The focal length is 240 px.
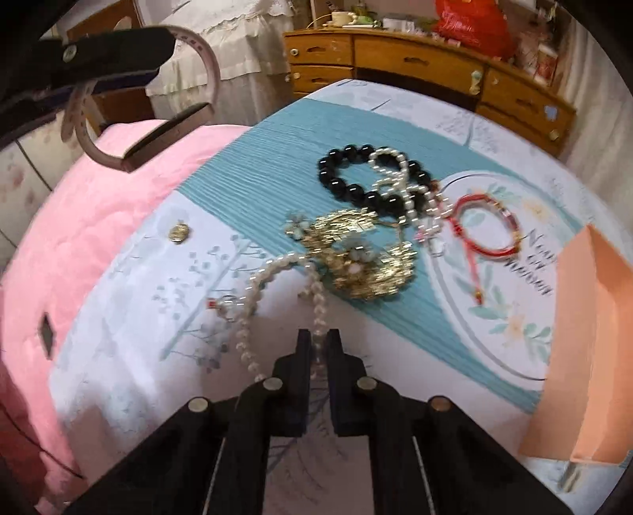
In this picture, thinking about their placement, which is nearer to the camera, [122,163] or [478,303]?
[122,163]

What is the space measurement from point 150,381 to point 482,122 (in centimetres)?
47.9

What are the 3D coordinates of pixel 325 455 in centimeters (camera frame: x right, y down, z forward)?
(0.4, 9.5, 10.0)

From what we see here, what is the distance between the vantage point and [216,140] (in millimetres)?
491

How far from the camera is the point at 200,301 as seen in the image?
0.495ft

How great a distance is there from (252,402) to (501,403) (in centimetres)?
13.8

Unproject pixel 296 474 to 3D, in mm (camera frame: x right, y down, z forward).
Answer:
(-11, 107, 95)

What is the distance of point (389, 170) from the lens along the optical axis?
19.1 cm

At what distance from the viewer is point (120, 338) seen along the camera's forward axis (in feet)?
0.468

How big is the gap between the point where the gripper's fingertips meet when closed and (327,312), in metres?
0.017

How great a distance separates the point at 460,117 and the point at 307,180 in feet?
0.857

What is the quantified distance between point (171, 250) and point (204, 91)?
146.4 centimetres

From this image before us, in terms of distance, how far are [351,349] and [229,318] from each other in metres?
0.076

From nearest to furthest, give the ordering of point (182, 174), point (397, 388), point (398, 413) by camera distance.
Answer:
point (398, 413), point (397, 388), point (182, 174)

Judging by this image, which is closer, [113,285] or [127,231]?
[113,285]

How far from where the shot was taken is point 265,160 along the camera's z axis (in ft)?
0.721

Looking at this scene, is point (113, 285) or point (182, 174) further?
point (182, 174)

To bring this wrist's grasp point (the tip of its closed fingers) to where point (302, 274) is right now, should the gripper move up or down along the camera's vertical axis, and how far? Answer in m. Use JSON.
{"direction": "up", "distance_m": 0.036}

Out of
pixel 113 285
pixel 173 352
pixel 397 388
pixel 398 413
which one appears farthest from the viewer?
pixel 113 285

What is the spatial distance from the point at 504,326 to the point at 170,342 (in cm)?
22.1

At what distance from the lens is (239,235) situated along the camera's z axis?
0.174 m

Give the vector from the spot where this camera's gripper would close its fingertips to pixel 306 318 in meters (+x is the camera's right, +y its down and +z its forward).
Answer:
(-0.007, -0.010, 0.009)

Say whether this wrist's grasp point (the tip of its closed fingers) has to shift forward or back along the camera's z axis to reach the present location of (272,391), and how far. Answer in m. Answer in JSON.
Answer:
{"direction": "back", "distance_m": 0.057}

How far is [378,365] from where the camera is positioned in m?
0.121

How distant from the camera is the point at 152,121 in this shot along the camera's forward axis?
28.72 inches

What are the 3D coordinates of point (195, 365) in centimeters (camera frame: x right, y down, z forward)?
(-7.6, 5.8, 13.0)

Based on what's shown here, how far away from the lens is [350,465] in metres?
0.096
